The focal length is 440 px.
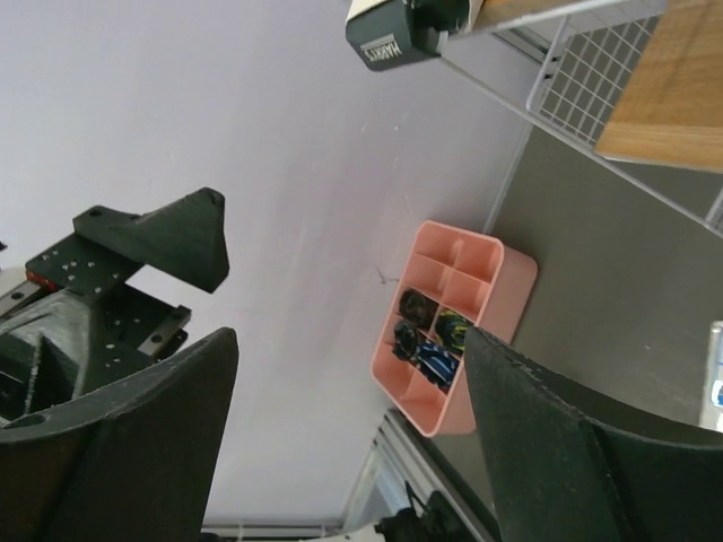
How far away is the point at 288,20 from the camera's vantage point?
62.0cm

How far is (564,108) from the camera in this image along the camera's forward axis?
0.674m

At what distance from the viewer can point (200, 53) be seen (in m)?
0.594

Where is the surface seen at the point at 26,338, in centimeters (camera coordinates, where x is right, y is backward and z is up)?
(-13.8, -18.1, -2.6)

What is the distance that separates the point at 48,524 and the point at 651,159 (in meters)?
0.324

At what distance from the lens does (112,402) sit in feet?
0.274

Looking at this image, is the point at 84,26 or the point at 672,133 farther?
the point at 84,26

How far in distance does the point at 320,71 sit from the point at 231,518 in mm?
825

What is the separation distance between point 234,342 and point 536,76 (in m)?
0.830

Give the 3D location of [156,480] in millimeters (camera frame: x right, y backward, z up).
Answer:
(-41, -88, -41)

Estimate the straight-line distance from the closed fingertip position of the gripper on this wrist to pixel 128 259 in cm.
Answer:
19.1

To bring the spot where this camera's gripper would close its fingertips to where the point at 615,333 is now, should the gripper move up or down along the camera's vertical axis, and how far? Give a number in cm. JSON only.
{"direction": "down", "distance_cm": 5.0}

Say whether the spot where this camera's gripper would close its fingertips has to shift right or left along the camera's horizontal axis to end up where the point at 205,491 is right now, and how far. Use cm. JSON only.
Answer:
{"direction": "left", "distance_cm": 3.8}

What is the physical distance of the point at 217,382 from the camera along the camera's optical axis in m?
0.126

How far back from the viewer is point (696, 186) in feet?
1.568

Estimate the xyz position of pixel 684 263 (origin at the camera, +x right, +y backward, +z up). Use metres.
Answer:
(0.347, -0.470, 0.012)

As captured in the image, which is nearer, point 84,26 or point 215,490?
point 84,26

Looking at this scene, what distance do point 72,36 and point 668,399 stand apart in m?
0.800

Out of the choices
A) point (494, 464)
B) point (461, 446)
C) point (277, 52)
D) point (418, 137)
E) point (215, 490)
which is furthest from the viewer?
point (215, 490)

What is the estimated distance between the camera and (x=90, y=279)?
0.258 m

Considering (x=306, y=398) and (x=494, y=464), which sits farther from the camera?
(x=306, y=398)

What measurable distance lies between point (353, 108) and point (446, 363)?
42.0cm

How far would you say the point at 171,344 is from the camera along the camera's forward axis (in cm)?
25.7

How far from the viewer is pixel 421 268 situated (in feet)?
2.605

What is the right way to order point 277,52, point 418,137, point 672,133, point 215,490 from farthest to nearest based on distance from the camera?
point 215,490
point 418,137
point 277,52
point 672,133

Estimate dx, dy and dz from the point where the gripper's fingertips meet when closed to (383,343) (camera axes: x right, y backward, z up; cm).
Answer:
(4.5, -67.7, -10.8)

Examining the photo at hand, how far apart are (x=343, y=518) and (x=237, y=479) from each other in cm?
26.2
